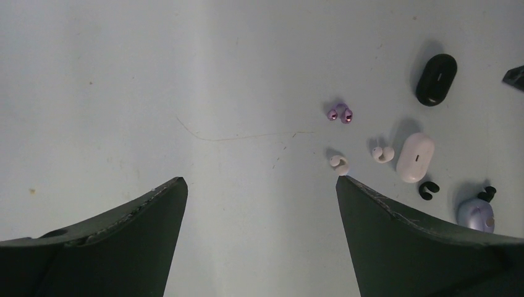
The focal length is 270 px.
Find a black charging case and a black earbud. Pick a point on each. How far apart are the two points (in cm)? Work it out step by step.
Black charging case: at (434, 86), depth ≈ 32.9 cm
Black earbud: at (428, 185), depth ≈ 36.9 cm
Offset in the image plane ≈ 13.0 cm
Depth offset = 36.9 − 32.9 = 4.0 cm
Distance = √(offset in the image plane² + depth offset²) = √(13.0² + 4.0²) = 13.6 cm
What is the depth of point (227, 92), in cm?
30.5
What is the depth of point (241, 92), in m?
0.31
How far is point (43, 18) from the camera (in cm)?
26.2
